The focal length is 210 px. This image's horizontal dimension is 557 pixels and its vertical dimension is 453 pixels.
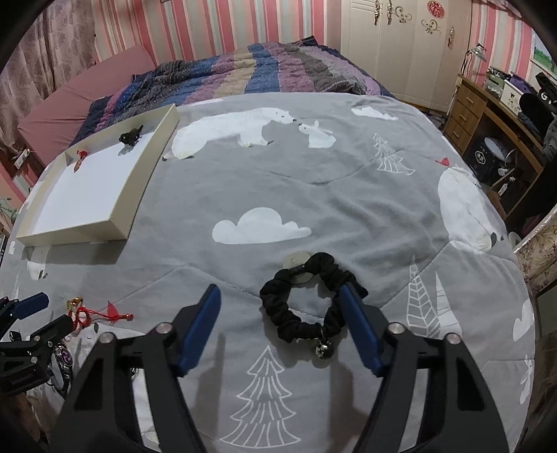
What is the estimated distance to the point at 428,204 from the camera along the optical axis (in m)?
0.183

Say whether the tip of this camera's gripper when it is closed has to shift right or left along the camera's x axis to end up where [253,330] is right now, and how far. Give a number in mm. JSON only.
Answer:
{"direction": "left", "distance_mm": 18}

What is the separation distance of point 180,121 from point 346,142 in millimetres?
269

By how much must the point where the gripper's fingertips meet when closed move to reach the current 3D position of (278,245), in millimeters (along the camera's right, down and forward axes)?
(-1, -23, 41)

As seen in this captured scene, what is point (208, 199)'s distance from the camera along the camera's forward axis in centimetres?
20.0

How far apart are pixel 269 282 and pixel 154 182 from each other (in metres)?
0.187

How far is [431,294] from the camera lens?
0.450 ft

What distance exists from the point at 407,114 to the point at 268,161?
0.283 meters

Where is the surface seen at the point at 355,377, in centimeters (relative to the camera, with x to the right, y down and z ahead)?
(5.1, 9.9, 11.2)

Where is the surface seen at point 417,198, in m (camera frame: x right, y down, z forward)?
(0.145, -0.032, 0.188)

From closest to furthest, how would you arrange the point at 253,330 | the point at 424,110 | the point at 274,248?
the point at 253,330 → the point at 274,248 → the point at 424,110

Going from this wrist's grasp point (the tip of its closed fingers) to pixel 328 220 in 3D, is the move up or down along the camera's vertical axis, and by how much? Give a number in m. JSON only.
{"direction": "up", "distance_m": 0.043}

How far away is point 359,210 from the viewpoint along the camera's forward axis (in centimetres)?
18.3

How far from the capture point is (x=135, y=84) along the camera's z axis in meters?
1.118

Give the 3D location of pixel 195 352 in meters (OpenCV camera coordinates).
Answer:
(-0.033, 0.049, 0.070)

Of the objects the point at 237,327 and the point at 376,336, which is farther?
the point at 237,327

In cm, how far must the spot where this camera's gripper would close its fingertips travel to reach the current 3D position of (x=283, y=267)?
3.1

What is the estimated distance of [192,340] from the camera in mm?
70

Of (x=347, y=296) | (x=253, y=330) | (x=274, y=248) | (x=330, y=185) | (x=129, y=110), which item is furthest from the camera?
(x=129, y=110)

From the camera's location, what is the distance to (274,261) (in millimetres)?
162

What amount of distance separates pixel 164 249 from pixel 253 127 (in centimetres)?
19.3

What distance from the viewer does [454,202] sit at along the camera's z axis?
184mm

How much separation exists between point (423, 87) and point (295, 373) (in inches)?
109.68

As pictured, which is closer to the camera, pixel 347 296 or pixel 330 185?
pixel 347 296

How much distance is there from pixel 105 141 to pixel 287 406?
49.0cm

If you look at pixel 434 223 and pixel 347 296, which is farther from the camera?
pixel 434 223

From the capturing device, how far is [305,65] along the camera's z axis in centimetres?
107.0
